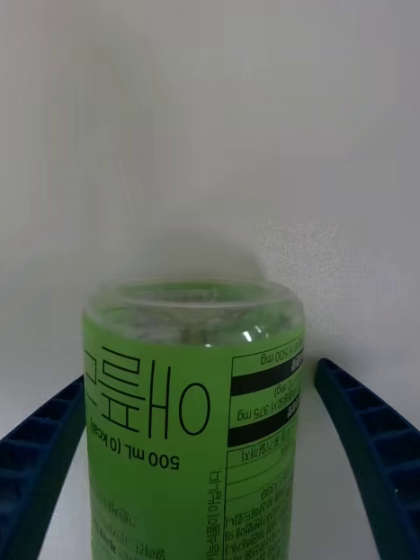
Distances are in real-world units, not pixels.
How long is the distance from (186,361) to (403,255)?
0.302 ft

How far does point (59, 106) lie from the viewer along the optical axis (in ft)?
0.435

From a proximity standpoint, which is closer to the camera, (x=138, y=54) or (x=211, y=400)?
(x=211, y=400)

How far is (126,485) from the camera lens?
0.274ft

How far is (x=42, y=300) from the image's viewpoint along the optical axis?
0.143m

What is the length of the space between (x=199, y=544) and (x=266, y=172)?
0.113 m

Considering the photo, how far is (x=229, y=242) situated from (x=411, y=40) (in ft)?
0.301

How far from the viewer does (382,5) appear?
4.71 inches

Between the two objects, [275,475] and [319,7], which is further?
[319,7]

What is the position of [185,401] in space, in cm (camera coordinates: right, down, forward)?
(-0.5, 2.6, 7.6)

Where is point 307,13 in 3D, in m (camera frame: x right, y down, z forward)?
(0.034, -0.093, 0.122)

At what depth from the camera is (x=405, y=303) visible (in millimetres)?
125

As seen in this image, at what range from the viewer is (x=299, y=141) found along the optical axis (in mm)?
126

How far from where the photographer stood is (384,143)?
12.3cm

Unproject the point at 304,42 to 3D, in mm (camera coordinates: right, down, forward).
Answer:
(33, -83, 123)

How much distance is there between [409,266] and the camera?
124 mm

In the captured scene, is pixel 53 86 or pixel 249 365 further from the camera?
pixel 53 86

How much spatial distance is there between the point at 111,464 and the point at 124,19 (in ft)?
0.479

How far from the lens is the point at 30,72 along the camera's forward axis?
0.132 m

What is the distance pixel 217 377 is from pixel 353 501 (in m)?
0.103

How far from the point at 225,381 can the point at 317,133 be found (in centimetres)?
9.5
